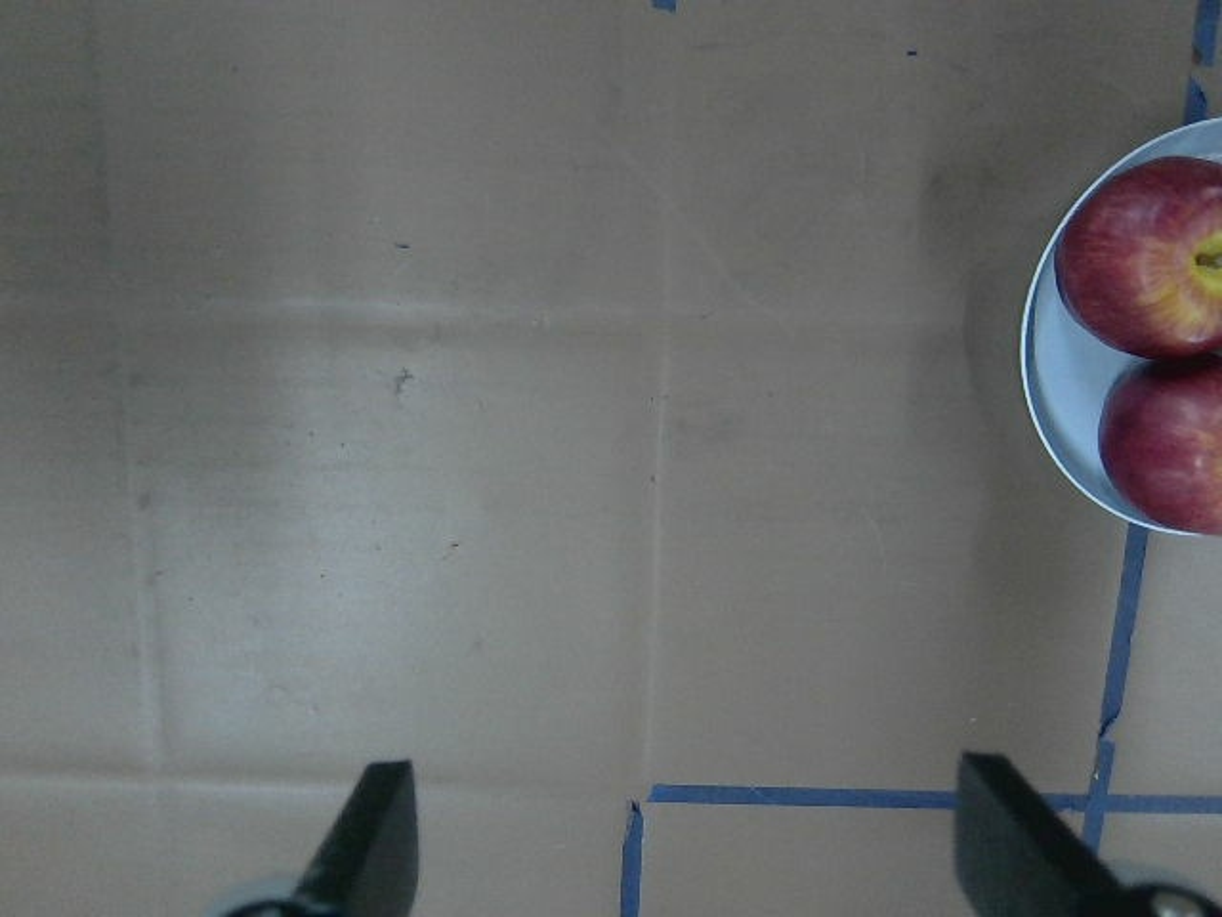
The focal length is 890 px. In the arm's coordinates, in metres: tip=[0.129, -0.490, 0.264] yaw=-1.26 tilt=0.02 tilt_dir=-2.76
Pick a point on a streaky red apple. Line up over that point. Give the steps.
Streaky red apple: at (1138, 249)
Where the gripper would land: (643, 514)
Error right in the image ≈ 0.184 m
Error up in the image ≈ 0.109 m
Image right, in the arm's axes = (cos(yaw), sin(yaw)) = (cos(-1.26), sin(-1.26)) = (0.306, -0.952)
Image up, in the arm's axes = (-sin(yaw), cos(yaw)) = (0.952, 0.306)
Move = error right * image right + error up * image up = 0.184 * (0.306, -0.952) + 0.109 * (0.952, 0.306) = (0.160, -0.142) m
New position = tip + move = (0.129, -0.490) + (0.160, -0.142) = (0.289, -0.632) m
Distance to move = sqrt(0.160^2 + (-0.142)^2) = 0.214 m
Lined up to begin with (within 0.02 m)? 0.214 >= 0.02, so no
